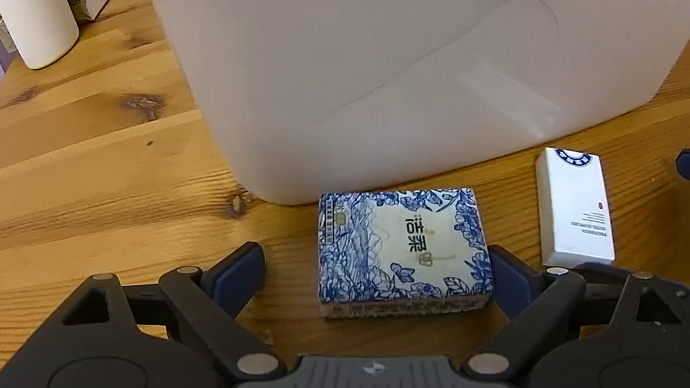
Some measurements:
Is it true that the white box at pixel (574, 208) is anywhere but the left half of the image?
(a) yes
(b) no
a
After a horizontal flip (left swapped with right), which half of the image would the white box at pixel (574, 208) be in, right or left?
(a) left
(b) right
a
